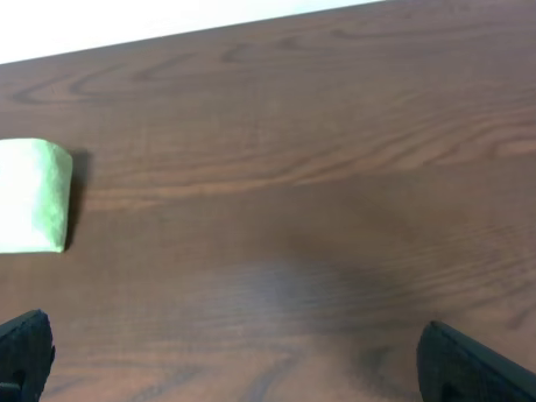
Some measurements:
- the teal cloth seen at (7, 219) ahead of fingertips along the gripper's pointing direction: 277mm
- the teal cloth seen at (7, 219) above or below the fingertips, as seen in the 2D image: above
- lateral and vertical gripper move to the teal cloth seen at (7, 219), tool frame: 237mm to the left, 102mm down
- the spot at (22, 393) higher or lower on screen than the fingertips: lower
